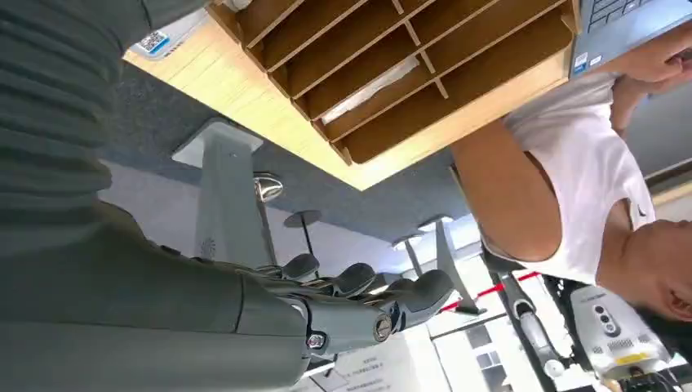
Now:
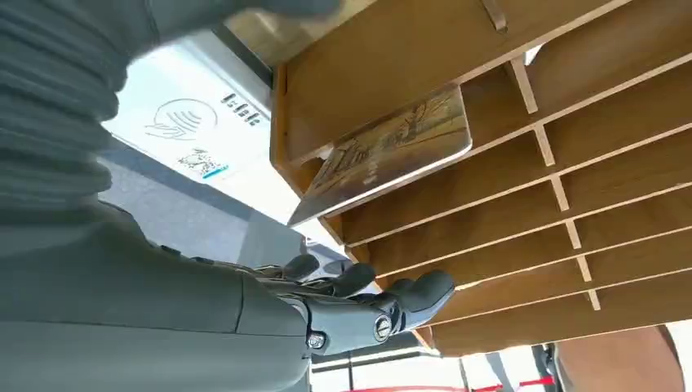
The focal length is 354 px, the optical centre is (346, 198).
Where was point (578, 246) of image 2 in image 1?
[418, 42]
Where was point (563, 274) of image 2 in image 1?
[419, 73]
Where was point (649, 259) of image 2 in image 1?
[465, 47]
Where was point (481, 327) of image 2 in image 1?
[380, 135]
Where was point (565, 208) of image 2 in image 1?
[401, 12]
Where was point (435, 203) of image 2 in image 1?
[319, 22]
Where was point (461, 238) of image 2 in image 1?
[344, 51]
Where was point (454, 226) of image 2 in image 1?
[339, 45]
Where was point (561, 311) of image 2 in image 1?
[427, 107]
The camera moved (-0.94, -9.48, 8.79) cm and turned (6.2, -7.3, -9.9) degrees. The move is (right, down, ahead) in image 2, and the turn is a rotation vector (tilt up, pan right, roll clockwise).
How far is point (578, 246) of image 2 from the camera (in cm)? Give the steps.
Same point in image 1: (418, 42)
Lens distortion: small
With the camera's turn undone = (418, 42) rotated by (-6.2, 7.3, 9.9) degrees = (485, 99)
Disparity in y = 99 − 246 = -147 px
Pixels from centre = 99 − 198 = -99 px
Depth = (focal length × move down − pixels from centre × move ahead) ÷ disparity = (354 × (-9.48) − (-99) × 8.79) ÷ (-147) = (-3355.92 − (-870.21)) ÷ (-147) = -2485.71 ÷ (-147) = 16.9 cm
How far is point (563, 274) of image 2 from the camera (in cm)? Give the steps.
Same point in image 1: (419, 73)
Lens distortion: small
With the camera's turn undone = (419, 73) rotated by (-6.2, 7.3, 9.9) degrees = (482, 129)
Disparity in y = 129 − 274 = -145 px
Pixels from centre = 129 − 198 = -69 px
Depth = (focal length × move down − pixels from centre × move ahead) ÷ disparity = (354 × (-9.48) − (-69) × 8.79) ÷ (-145) = (-3355.92 − (-606.51)) ÷ (-145) = -2749.41 ÷ (-145) = 19.0 cm
